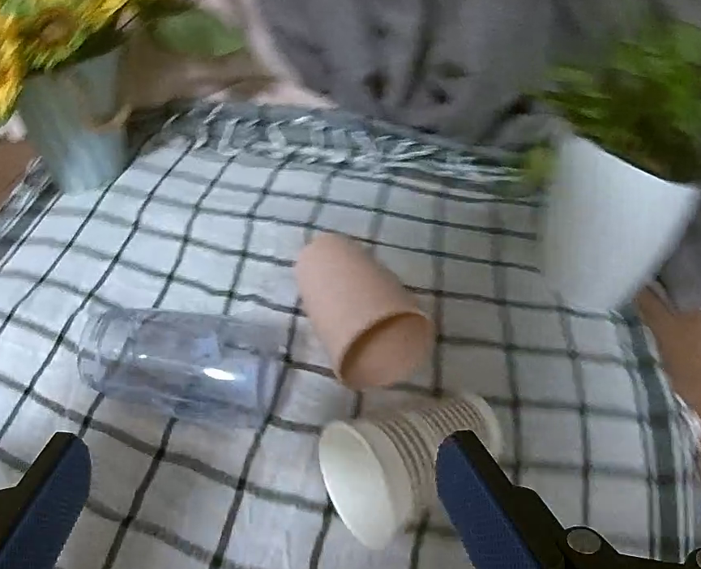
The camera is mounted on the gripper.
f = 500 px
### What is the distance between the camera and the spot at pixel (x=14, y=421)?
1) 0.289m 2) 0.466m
1

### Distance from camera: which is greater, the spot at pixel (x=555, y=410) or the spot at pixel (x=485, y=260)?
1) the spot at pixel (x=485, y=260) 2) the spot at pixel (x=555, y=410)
1

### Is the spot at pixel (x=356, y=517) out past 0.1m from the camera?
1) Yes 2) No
1

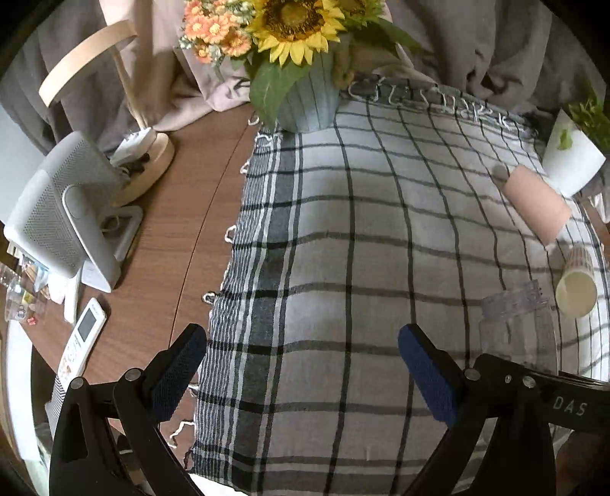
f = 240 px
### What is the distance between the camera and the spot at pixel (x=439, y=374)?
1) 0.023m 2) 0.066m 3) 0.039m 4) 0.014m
2

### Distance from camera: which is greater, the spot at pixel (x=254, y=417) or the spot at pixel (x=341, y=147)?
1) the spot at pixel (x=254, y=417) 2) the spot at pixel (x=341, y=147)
2

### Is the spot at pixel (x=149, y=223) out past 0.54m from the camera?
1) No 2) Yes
1

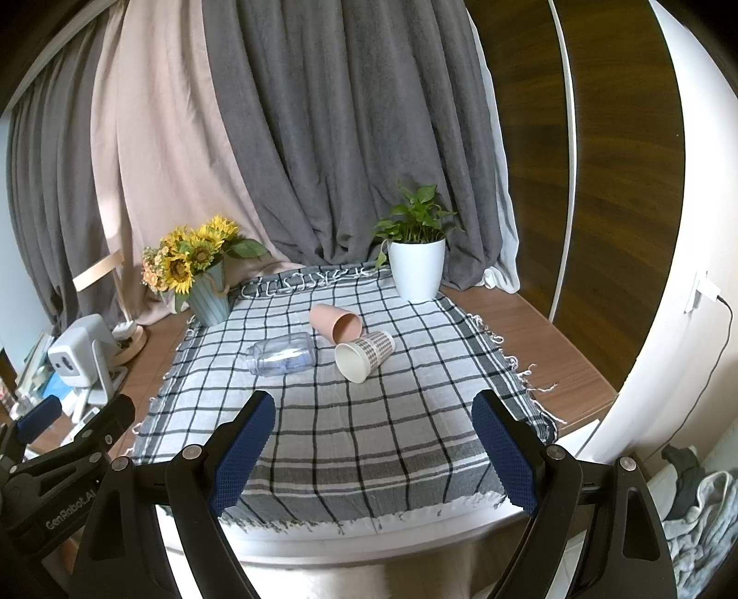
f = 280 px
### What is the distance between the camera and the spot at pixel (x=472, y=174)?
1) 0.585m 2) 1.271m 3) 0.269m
1

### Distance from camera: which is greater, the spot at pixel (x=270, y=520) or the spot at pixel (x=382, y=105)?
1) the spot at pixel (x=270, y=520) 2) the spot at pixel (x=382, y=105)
2

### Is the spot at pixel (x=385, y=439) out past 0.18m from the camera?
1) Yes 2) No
1

